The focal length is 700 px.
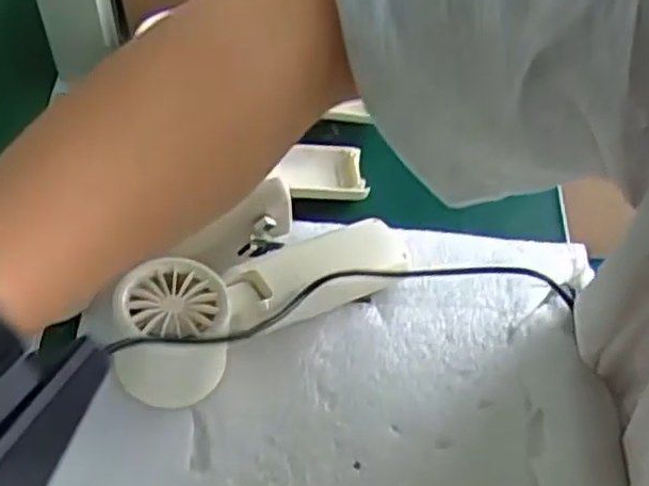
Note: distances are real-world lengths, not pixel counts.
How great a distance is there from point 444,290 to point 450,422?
80 mm

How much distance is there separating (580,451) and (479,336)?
0.076 meters

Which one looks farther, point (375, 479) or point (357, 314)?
point (357, 314)

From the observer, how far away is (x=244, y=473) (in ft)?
1.079

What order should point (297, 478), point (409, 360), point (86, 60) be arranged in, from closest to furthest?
1. point (297, 478)
2. point (409, 360)
3. point (86, 60)

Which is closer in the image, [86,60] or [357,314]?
[357,314]

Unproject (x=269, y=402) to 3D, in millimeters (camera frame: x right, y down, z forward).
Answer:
(-29, 82, 351)

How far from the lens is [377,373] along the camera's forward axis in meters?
0.365

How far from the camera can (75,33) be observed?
1.495 feet

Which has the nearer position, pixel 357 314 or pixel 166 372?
pixel 166 372

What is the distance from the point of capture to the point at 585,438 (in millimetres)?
349

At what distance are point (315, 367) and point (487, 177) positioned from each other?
0.425 ft

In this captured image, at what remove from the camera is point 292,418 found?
34.8 centimetres

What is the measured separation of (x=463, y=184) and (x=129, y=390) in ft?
0.608

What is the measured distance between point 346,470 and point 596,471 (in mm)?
118

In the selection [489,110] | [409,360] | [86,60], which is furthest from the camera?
[86,60]

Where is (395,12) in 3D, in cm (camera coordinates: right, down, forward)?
(2.4, -7.9, 25.4)

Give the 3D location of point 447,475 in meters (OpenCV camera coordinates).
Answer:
(0.059, 0.113, 0.338)

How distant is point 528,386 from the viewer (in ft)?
1.198

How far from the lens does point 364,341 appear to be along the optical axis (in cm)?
37.7

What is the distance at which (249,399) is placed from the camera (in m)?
0.351

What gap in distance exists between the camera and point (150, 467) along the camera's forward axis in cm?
32.4

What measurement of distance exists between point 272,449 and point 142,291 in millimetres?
101
